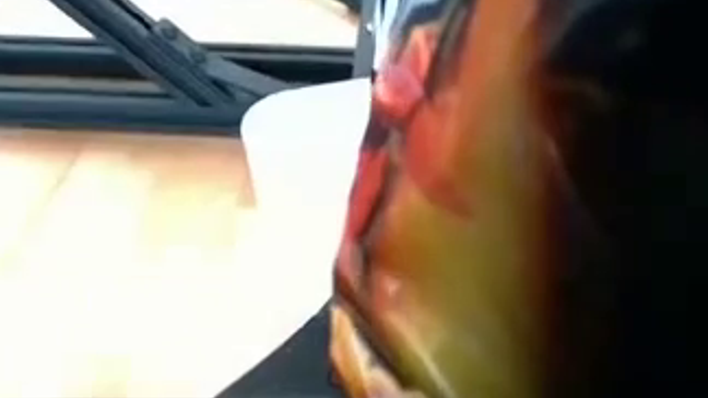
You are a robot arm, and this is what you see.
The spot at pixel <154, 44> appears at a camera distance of 0.377 m.
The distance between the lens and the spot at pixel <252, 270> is 0.333 m.
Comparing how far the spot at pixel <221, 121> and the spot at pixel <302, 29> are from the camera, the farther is the spot at pixel <302, 29>.
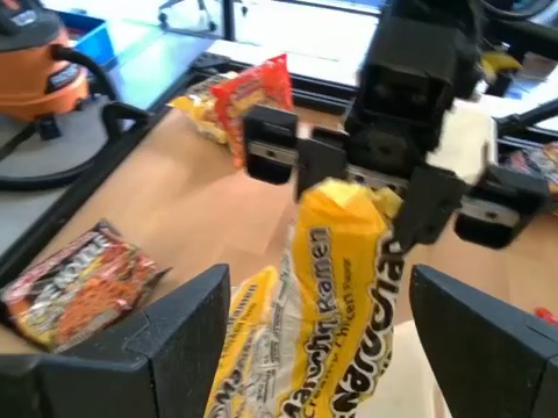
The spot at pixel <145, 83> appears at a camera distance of 2.181 m.
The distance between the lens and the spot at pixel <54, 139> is 1.825 m.
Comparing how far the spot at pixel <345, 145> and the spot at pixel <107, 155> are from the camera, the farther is the spot at pixel <107, 155>.
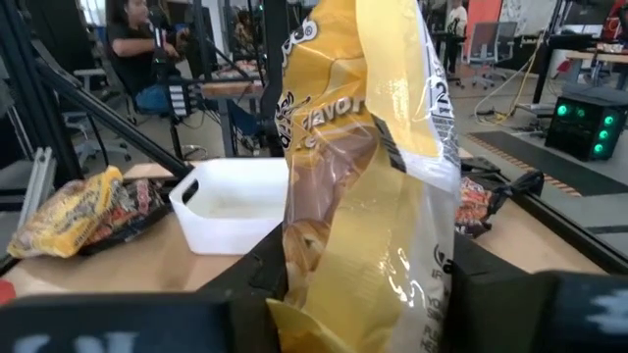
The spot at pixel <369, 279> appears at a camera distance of 0.065 m.
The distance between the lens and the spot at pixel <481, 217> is 0.421 m.
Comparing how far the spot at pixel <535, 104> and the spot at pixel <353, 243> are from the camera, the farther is the spot at pixel <535, 104>.
